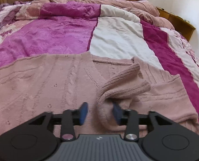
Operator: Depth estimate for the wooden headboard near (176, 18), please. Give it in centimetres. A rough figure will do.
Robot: Roughly 150 centimetres.
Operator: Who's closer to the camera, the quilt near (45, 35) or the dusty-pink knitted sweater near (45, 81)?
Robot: The dusty-pink knitted sweater.
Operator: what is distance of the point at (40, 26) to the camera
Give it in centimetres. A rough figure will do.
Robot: Roughly 45 centimetres.
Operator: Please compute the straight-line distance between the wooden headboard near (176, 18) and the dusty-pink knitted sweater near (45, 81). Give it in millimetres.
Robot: Roughly 2479 millimetres.
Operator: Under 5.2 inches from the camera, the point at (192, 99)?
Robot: No.
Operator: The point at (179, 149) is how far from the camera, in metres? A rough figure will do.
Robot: Roughly 0.04 metres.
